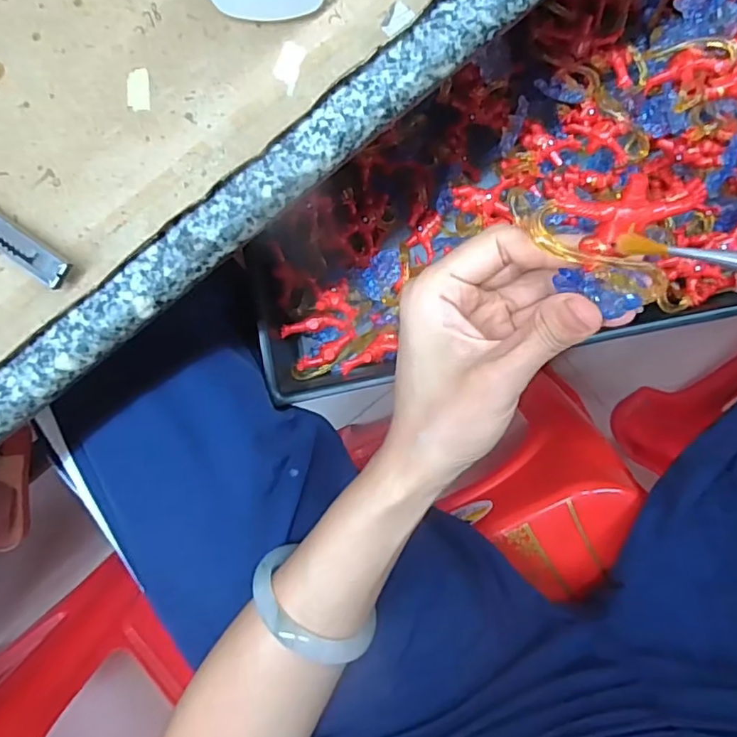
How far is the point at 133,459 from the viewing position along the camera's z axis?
12.77 inches

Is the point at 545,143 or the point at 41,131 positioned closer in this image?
the point at 41,131

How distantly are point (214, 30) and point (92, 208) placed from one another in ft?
0.258

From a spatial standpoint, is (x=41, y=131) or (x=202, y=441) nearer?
(x=41, y=131)

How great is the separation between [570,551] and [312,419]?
0.237m

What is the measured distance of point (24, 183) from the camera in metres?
0.204

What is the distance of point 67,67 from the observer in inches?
7.80

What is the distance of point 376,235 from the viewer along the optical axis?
1.424 feet

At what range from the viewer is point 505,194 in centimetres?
40.6

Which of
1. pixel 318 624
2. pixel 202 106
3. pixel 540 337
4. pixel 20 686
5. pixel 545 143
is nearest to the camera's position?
pixel 202 106

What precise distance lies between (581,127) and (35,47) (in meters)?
0.348

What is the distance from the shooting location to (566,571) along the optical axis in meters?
0.463

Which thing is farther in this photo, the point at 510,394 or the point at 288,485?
the point at 288,485

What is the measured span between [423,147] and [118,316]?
0.259 m

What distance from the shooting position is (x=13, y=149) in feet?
0.666

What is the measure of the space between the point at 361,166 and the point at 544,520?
310 millimetres

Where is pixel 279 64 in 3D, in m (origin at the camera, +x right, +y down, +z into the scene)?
(-0.032, -0.111, 0.194)

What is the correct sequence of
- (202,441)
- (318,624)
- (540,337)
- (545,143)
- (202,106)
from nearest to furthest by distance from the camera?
(202,106) → (540,337) → (318,624) → (202,441) → (545,143)

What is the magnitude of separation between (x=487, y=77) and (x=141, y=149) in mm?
247

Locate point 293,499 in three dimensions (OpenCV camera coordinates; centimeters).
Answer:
(-4.4, 7.4, 34.2)

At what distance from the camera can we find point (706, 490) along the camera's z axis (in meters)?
0.398

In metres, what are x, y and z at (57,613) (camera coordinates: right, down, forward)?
(-0.462, 0.356, 0.888)

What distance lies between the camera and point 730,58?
1.110 ft
